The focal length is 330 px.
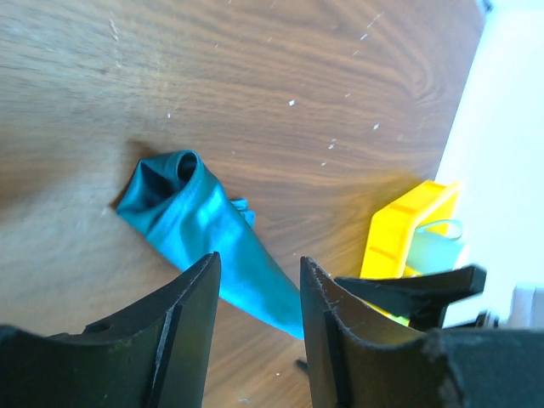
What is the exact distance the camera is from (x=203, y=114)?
0.682ft

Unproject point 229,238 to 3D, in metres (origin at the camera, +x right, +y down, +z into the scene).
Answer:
(-0.033, 0.022, 0.226)

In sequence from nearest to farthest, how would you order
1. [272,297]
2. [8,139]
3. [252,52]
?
[8,139] → [252,52] → [272,297]

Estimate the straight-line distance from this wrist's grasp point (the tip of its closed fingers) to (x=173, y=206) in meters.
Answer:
0.065

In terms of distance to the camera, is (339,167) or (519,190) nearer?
(339,167)

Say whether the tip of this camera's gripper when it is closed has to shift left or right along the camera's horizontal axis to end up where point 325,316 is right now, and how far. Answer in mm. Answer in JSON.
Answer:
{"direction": "right", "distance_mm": 20}

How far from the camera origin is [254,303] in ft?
0.886

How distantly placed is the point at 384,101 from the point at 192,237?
0.977ft

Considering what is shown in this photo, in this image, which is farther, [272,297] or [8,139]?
[272,297]

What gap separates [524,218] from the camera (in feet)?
2.090

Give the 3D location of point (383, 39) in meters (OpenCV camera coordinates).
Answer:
(0.111, -0.175, 0.344)

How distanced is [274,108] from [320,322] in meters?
0.200

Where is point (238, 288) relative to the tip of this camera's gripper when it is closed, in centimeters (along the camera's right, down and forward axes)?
(-2.1, 3.8, 10.3)

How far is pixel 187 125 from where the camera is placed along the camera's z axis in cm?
20.2

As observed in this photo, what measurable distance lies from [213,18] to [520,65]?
67.5 centimetres

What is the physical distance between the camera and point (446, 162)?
0.701 m

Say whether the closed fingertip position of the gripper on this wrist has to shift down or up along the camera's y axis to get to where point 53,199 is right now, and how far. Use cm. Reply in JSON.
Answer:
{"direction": "up", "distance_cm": 2.8}

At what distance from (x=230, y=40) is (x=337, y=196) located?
22.2 centimetres

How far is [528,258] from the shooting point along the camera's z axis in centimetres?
64.0

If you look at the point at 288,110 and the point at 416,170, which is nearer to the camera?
the point at 288,110

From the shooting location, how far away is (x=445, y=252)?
0.559m

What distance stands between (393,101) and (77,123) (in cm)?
36.1

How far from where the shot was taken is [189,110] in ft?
0.656

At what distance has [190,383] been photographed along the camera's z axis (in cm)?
9.5

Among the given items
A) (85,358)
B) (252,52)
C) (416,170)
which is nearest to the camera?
(85,358)

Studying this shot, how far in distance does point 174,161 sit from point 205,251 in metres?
0.065

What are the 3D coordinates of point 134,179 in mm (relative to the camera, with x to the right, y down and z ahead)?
(-80, -15, 184)
